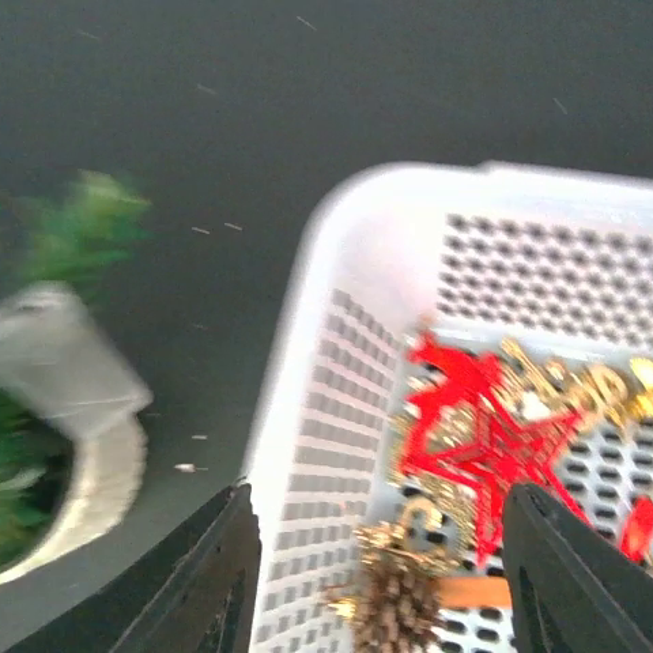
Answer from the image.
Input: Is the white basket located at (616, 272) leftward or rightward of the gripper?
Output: Right.
